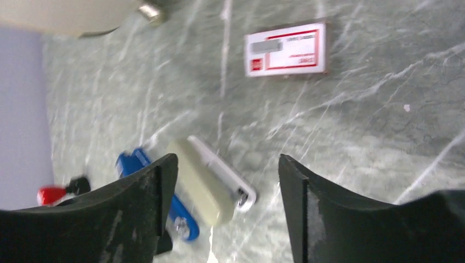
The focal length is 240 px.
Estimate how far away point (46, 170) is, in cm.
57.7
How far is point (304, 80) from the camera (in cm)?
20.2
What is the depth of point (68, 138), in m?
0.500
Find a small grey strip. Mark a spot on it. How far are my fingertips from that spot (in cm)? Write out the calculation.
Where the fingertips would meet: at (227, 160), depth: about 14.9 cm
Small grey strip: at (270, 46), depth: about 19.8 cm
Forward = object depth - fingertip depth = 19.8 - 14.9 = 4.9 cm
Right of the fingertips: about 3.4 cm
Down from the fingertips: about -8.9 cm
Distance = sqrt(forward^2 + right^2 + down^2) = sqrt(4.9^2 + 3.4^2 + (-8.9)^2) = 10.7 cm
